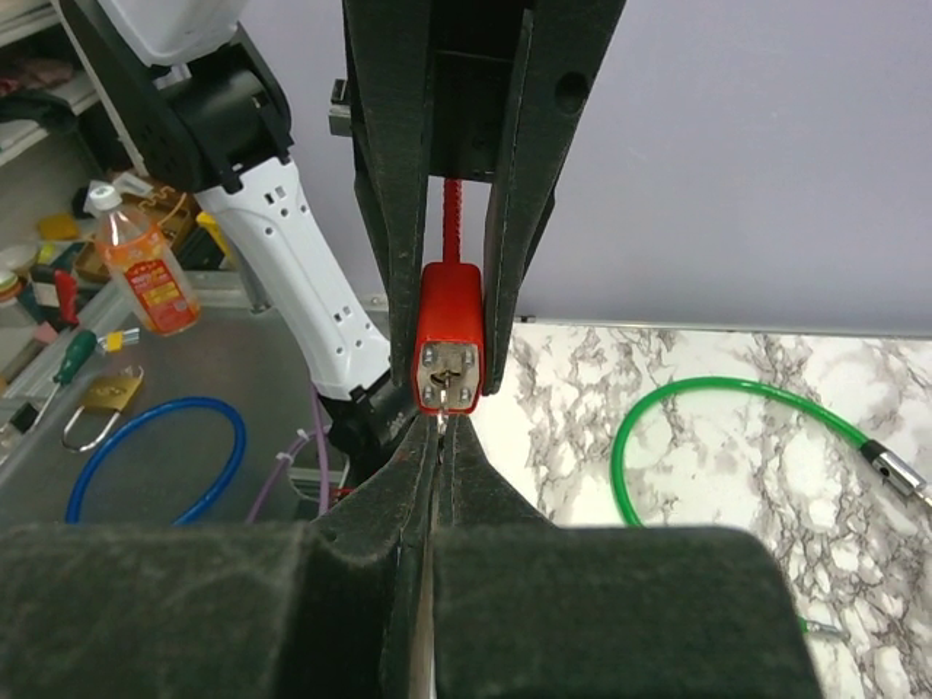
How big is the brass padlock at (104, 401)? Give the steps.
Physical size ≈ 12.0 cm
Edge pixels: (70, 451), (127, 370)
Size in pixels = √((127 - 70)² + (451 - 370)²) = 99 px
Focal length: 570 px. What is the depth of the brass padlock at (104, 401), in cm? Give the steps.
Distance = focal length × physical size / size in pixels = 570 × 12.0 / 99 = 69.1 cm
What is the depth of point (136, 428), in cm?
67.6
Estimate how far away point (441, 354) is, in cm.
14.5
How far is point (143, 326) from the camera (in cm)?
81.6
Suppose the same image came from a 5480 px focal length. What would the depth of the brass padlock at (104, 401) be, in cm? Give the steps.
Distance = focal length × physical size / size in pixels = 5480 × 12.0 / 99 = 664.2 cm
